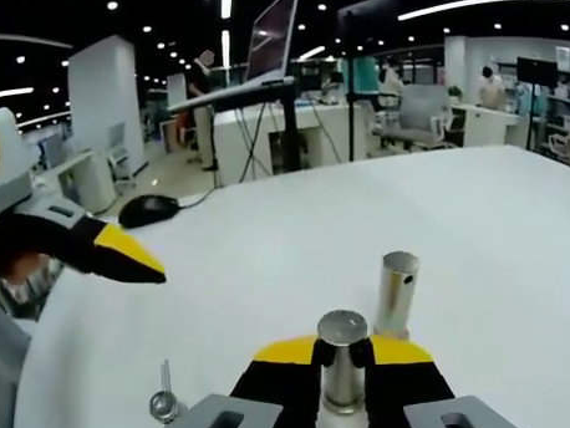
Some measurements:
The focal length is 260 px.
is the back pin at pixel 397,288 behind point 316,110 depth-wise
No
Is point 222,59 nearer to the point the photo was taken from than point 364,314?
No
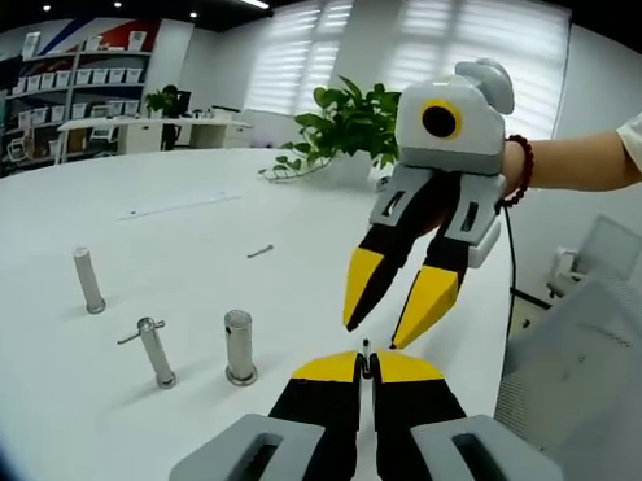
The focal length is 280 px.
is point 171,316 behind point 304,58 depth-wise
No
Is point 559,149 nearer to the point the photo was taken from than point 241,64?
Yes
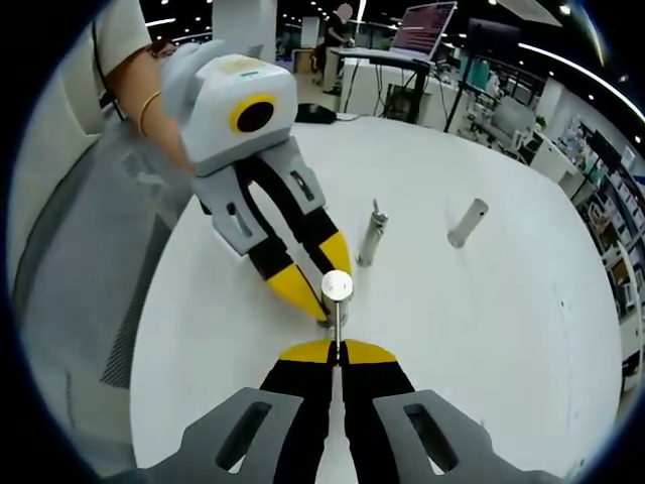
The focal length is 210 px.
is the upright metal pin at pixel 337,287 behind point 480,98 depth-wise
No
Is point 369,163 nearer to the point the photo was taken from than point 241,208?
No
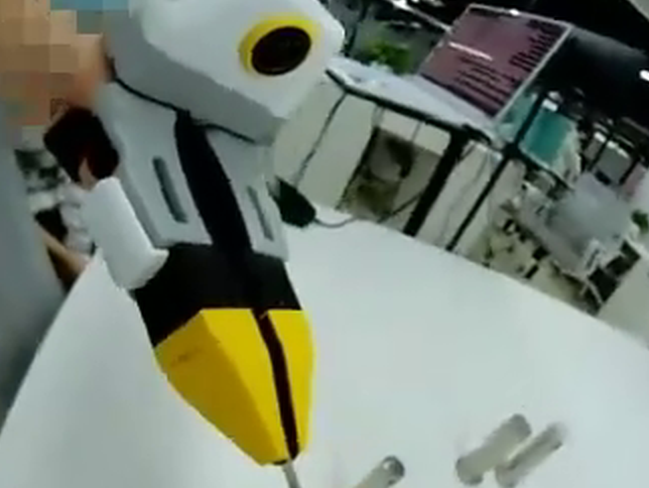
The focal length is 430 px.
is point 5,319 behind point 597,196 depth-wise
No
Is point 17,361 nearer to the point the photo was taken from than point 138,107?
No
